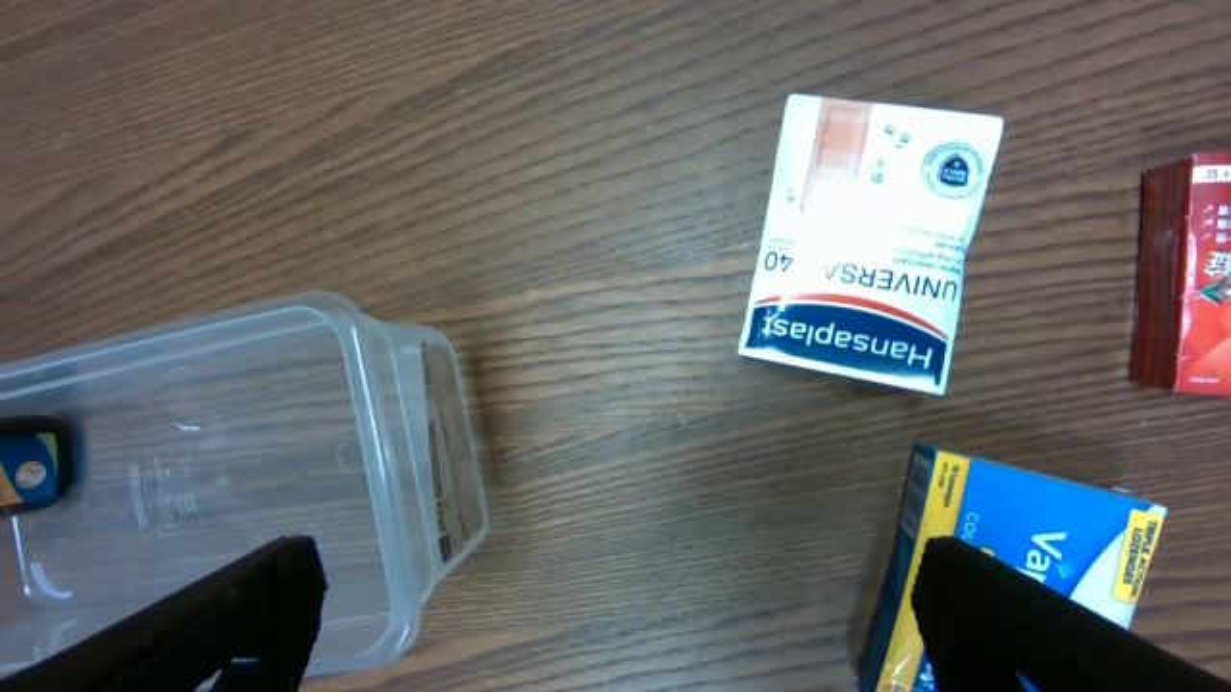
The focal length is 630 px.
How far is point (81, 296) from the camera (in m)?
0.361
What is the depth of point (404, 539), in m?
0.211
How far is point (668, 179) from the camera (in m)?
0.292
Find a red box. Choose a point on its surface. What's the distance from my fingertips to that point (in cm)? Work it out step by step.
Where the fingertips would meet: pixel (608, 572), depth ≈ 9.5 cm
Red box: pixel (1181, 339), depth ≈ 22.6 cm
Forward = object depth − fingertip depth = 22.6 − 9.5 = 13.1 cm
Right of the fingertips ≈ 21.0 cm
Down from the fingertips ≈ -3.6 cm
Distance = √(forward² + right² + down²) = √(13.1² + 21.0² + (-3.6)²) = 25.0 cm
